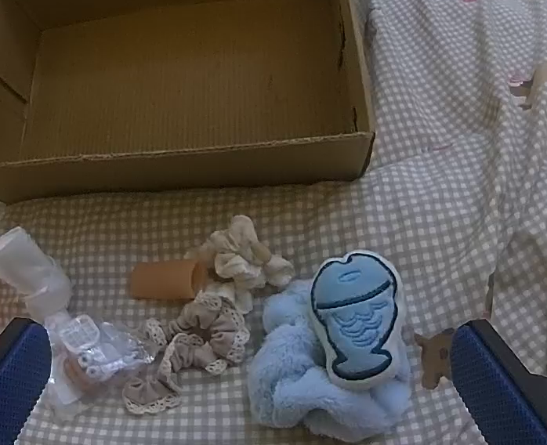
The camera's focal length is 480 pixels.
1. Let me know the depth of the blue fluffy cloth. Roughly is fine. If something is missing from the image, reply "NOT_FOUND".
0.20 m.
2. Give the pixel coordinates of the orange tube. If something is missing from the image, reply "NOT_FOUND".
<164, 280>
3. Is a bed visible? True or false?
True.
